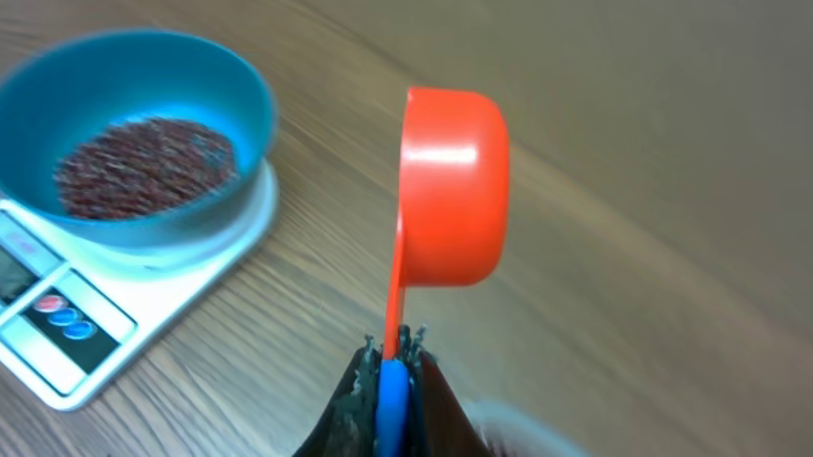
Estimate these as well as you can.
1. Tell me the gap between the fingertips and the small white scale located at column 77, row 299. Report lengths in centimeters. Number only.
29.3
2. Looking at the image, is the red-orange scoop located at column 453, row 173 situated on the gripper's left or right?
right
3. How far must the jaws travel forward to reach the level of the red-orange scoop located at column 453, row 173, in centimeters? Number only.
3.4
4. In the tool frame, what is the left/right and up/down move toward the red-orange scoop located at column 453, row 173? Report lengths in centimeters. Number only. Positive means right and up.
[1.2, 3.3]
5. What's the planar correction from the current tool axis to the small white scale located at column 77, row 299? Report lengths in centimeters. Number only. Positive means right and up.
[-21.9, -10.2]
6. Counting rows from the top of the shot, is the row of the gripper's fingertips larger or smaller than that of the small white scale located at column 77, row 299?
larger
